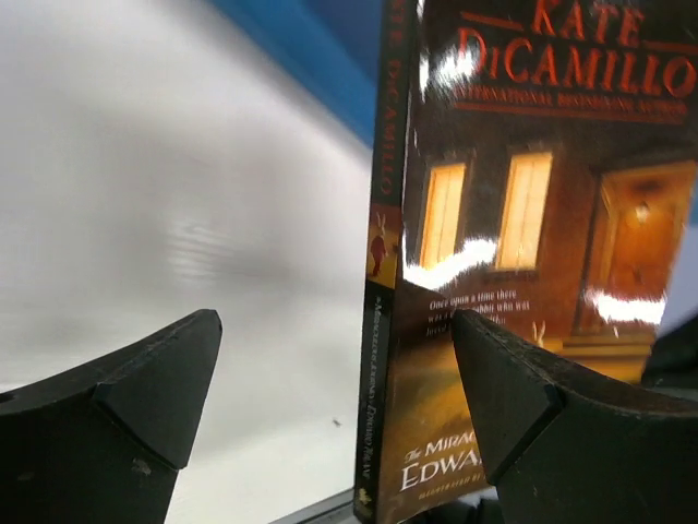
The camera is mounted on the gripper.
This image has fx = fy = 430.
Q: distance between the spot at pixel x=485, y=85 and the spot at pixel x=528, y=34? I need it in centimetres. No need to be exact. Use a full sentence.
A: The distance of the spot at pixel x=485, y=85 from the spot at pixel x=528, y=34 is about 2 cm.
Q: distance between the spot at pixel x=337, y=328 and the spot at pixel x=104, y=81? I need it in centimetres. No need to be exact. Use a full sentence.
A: The distance of the spot at pixel x=337, y=328 from the spot at pixel x=104, y=81 is about 27 cm.
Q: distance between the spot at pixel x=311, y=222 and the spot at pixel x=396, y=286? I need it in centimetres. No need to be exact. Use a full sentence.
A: The distance of the spot at pixel x=311, y=222 from the spot at pixel x=396, y=286 is about 24 cm.
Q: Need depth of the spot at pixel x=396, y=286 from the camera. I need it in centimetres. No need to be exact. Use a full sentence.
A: The distance between the camera and the spot at pixel x=396, y=286 comes out to 13 cm.
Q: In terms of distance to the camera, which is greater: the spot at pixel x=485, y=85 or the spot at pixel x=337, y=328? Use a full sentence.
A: Of the spot at pixel x=485, y=85 and the spot at pixel x=337, y=328, the more remote from the camera is the spot at pixel x=337, y=328.
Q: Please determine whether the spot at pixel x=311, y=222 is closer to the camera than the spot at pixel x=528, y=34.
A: no
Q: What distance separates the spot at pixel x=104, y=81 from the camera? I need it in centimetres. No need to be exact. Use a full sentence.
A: The distance between the camera and the spot at pixel x=104, y=81 comes out to 22 cm.
